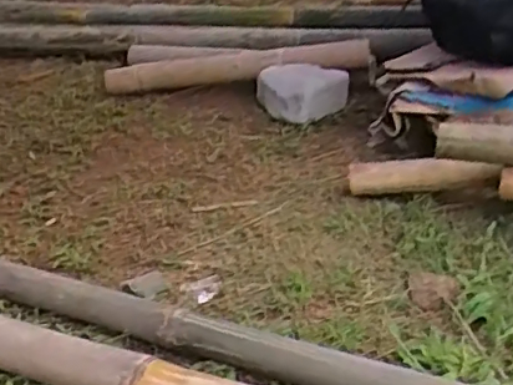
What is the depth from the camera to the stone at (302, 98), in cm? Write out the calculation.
Edge pixels: (256, 94), (348, 94)
Actual size across the line of sight ≈ 21.8 cm
Size in the image = 348 − 256 = 92 px
Focal length ≈ 710 px
Distance = focal length × actual size ÷ size in the image = 710 × 21.8 ÷ 92 = 168.2 cm
